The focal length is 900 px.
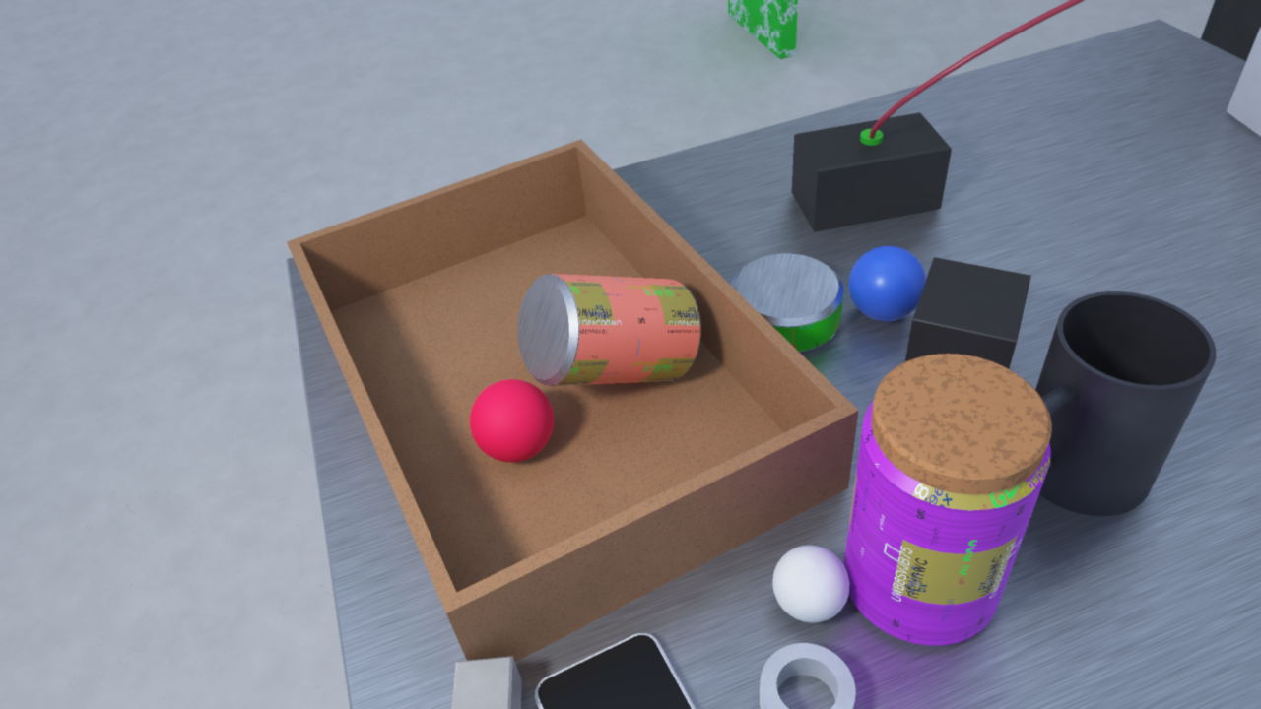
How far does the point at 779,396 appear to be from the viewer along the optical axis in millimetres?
603

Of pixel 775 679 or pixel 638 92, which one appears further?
pixel 638 92

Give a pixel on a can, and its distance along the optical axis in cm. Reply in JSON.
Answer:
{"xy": [794, 296], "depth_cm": 67.2}

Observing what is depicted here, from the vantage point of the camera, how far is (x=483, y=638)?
1.599 feet

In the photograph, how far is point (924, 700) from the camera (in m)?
0.481

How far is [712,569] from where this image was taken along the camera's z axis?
21.64 inches

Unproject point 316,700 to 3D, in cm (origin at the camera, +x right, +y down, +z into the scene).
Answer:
(-40.7, 44.9, 116.9)

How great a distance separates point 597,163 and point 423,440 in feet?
0.903

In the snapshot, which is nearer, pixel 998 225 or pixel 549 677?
pixel 549 677

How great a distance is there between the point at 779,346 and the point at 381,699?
0.317m

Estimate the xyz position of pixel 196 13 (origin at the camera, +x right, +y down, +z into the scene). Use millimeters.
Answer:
(-1405, -1105, 2917)

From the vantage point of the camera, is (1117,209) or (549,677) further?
(1117,209)

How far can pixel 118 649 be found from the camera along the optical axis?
1249mm

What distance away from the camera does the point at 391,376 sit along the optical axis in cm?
69.4

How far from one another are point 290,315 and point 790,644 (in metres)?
1.468

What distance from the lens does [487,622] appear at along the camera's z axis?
480 millimetres

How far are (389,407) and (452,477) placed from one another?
91 millimetres

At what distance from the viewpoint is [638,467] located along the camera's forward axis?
609 mm
